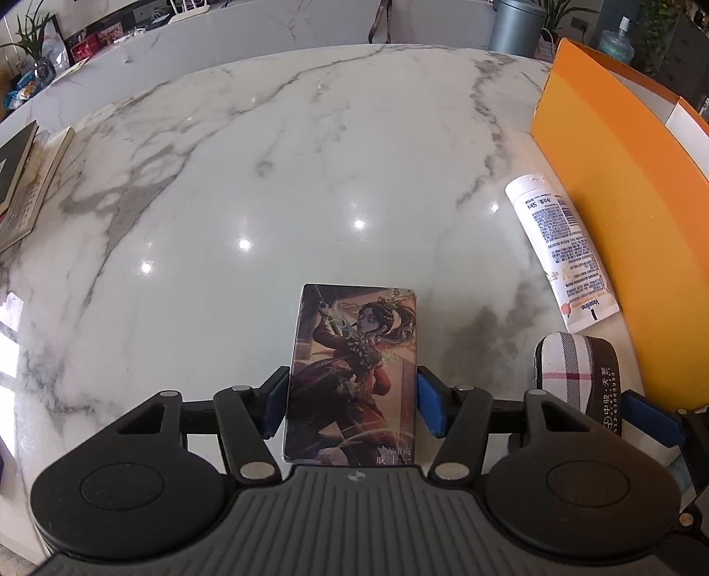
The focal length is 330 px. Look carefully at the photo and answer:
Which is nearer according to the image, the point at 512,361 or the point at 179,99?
the point at 512,361

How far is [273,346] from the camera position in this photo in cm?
17.0

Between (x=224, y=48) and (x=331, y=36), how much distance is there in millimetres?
499

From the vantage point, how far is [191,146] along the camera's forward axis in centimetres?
25.4

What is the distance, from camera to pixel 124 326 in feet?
0.567

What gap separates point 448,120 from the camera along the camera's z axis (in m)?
0.271

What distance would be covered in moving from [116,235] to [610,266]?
0.378m

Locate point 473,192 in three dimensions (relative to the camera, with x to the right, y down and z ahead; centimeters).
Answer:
(8.7, -7.6, 22.5)

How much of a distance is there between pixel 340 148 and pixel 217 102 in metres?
0.174

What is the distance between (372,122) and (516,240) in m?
0.161

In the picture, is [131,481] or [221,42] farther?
[221,42]

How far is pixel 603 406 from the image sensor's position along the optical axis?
13.1 cm

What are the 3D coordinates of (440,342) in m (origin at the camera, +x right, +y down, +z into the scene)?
(0.046, 0.025, 0.172)

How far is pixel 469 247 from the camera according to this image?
202 mm

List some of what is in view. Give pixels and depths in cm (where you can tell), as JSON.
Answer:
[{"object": "grey can", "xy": [516, 22]}, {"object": "illustrated card box", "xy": [354, 372], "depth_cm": 13.4}]

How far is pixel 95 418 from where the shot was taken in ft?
0.473

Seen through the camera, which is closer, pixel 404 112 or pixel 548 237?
pixel 548 237

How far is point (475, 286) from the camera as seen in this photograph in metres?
0.189
